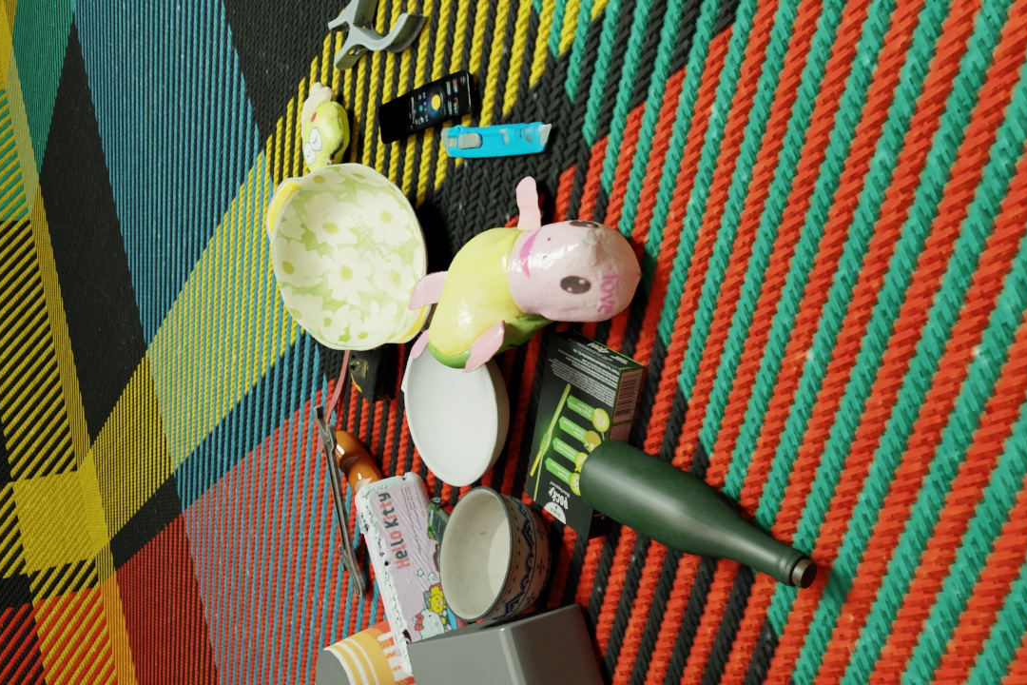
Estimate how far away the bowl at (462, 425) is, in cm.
82.0
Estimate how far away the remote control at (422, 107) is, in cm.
84.4
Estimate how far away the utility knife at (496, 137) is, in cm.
76.6
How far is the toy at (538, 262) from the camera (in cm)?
70.7
